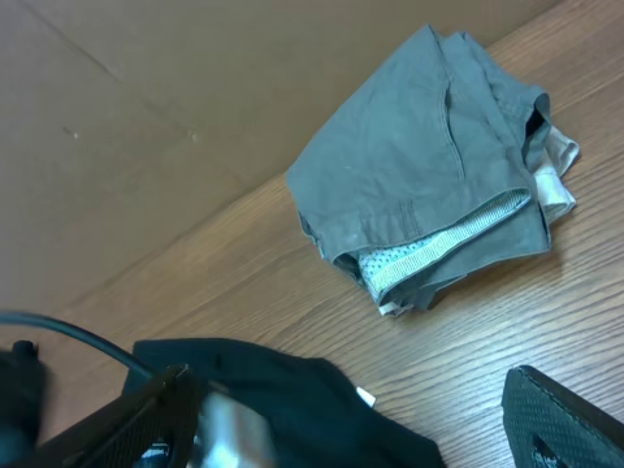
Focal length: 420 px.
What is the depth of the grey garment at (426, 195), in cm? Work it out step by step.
True size ≈ 26.4 cm
Endpoints: (349, 273), (534, 87)
Size in the image = √((534 - 349)² + (273 - 87)²) = 262 px
Distance from the camera = focal length · true size / size in the image = 420 · 26.4 / 262 = 42.3 cm
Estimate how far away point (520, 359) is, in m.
0.42
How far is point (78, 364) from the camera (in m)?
0.72
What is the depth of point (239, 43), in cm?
52.5
